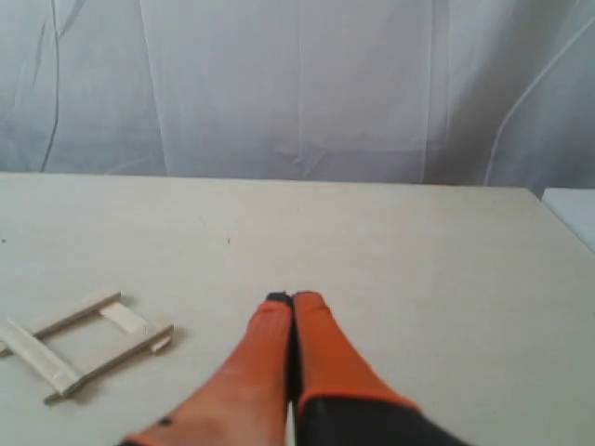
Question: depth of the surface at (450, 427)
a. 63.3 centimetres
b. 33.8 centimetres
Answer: b

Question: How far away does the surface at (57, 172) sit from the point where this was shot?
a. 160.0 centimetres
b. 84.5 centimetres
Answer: b

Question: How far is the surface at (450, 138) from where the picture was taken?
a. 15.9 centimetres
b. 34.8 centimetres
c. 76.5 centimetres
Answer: c

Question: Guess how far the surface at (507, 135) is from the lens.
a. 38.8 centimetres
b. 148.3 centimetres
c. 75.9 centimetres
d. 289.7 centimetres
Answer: c

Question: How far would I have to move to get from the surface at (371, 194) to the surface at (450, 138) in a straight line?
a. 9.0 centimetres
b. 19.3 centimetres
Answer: b

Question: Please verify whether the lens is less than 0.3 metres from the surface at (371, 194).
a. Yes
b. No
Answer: b

